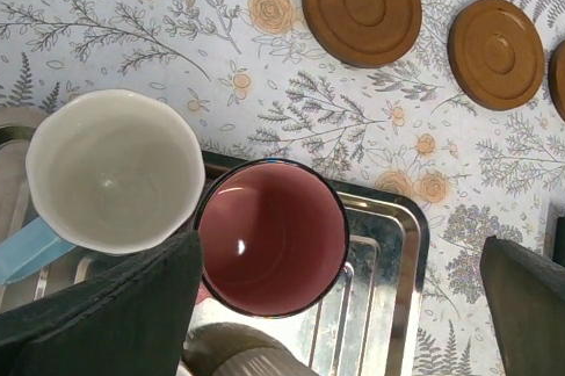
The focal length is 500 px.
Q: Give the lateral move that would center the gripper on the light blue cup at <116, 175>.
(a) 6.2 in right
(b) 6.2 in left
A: (b) 6.2 in left
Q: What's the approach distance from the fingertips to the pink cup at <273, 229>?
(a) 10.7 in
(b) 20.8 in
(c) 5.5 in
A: (c) 5.5 in
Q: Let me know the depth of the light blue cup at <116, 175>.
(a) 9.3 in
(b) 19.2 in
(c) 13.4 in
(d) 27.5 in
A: (c) 13.4 in
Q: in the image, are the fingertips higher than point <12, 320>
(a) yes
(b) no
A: (a) yes
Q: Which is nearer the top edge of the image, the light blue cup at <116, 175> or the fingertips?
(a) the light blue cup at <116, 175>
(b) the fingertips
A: (a) the light blue cup at <116, 175>
